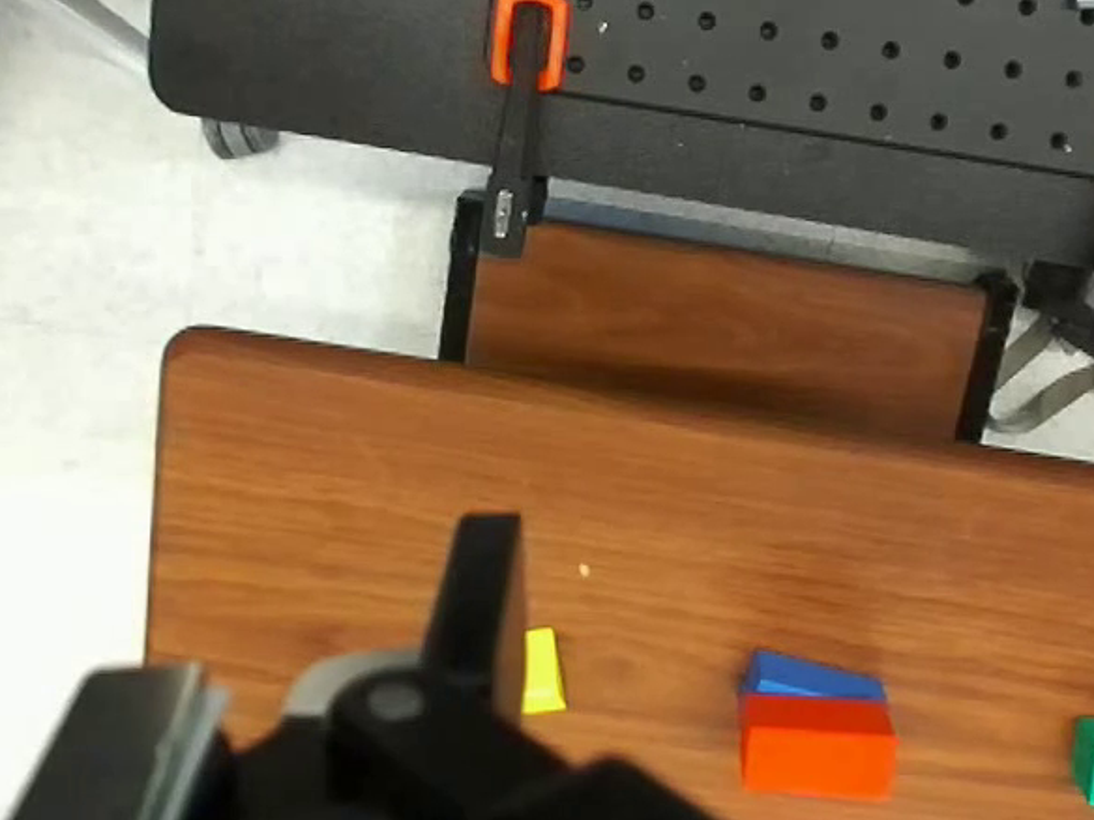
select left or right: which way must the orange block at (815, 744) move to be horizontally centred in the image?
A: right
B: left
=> B
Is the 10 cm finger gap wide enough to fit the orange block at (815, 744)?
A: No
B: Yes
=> B
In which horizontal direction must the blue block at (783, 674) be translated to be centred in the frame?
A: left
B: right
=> A
